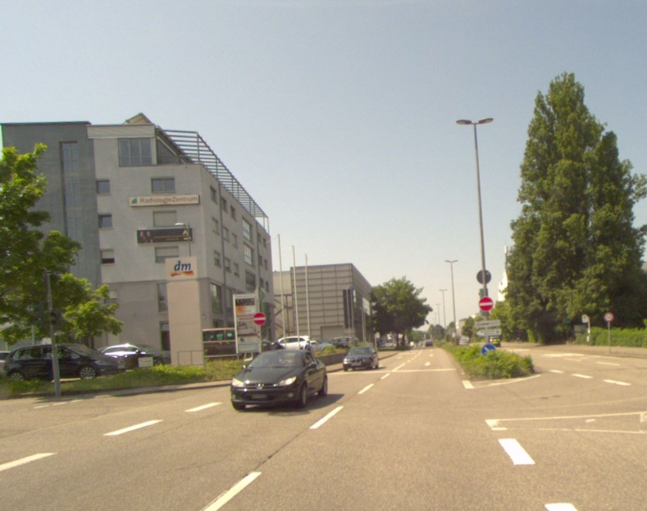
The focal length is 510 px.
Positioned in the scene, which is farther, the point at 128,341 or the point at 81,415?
the point at 128,341

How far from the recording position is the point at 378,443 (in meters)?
7.83

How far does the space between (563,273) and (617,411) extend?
164 ft

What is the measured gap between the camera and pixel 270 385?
37.2 feet

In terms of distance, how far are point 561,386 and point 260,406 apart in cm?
983

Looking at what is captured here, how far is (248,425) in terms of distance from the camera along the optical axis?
10464 mm

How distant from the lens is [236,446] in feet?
26.9

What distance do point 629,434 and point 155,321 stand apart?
4209cm

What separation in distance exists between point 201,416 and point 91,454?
3923 millimetres

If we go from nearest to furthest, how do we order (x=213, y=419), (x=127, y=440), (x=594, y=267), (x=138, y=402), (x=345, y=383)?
(x=127, y=440) < (x=213, y=419) < (x=138, y=402) < (x=345, y=383) < (x=594, y=267)

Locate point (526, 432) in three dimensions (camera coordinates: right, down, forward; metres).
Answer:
(3.50, 3.01, 7.96)

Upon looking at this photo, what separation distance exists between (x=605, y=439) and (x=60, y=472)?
7905 mm

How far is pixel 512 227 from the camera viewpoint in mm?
60801

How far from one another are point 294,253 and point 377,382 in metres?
15.2

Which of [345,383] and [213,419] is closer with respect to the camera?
[213,419]

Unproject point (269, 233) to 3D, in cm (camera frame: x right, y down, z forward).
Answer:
(-646, -254, 7206)

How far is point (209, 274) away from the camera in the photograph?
45254 millimetres

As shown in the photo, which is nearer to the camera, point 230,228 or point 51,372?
point 51,372

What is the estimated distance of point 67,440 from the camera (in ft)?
32.4

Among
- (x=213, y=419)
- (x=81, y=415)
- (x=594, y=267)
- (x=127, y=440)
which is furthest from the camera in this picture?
(x=594, y=267)

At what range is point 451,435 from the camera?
813 centimetres

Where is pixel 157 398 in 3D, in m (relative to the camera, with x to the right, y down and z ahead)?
(-5.14, 4.66, 17.02)

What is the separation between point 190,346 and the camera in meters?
23.7
